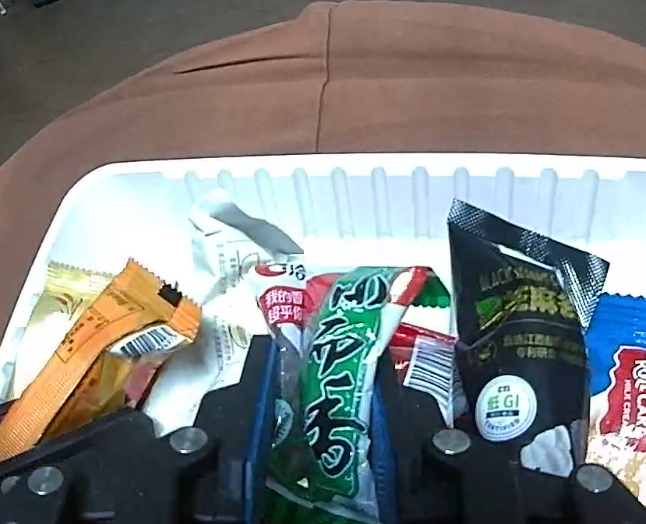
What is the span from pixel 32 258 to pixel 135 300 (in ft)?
0.47

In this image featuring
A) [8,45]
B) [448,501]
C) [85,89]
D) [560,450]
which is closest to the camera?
[448,501]

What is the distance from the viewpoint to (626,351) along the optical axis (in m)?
0.12

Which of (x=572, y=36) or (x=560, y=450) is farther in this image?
(x=572, y=36)

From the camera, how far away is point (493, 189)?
15.7 centimetres

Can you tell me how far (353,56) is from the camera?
0.767 feet

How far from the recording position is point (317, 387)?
0.11 m

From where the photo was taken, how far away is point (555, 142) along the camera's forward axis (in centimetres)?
18.8

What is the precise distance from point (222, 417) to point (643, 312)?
0.13 m

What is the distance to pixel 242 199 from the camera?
0.601 ft

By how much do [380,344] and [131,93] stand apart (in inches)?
9.66

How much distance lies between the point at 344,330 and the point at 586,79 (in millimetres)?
190

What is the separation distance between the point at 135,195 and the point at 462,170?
133 mm

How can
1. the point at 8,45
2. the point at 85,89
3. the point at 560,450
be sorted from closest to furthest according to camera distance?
the point at 560,450 → the point at 85,89 → the point at 8,45

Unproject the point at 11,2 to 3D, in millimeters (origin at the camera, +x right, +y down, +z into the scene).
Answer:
(-1935, -1573, 2159)

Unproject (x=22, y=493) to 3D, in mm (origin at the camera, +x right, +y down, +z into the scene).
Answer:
(-43, 35, 54)

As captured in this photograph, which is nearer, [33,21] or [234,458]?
[234,458]

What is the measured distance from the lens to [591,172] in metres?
0.14

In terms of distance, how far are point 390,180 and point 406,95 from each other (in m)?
0.07

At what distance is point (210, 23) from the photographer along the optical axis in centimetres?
133.4

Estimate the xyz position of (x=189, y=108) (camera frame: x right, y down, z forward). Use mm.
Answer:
(-74, -85, 248)

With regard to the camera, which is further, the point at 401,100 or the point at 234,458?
the point at 401,100

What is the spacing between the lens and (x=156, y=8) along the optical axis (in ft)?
4.92
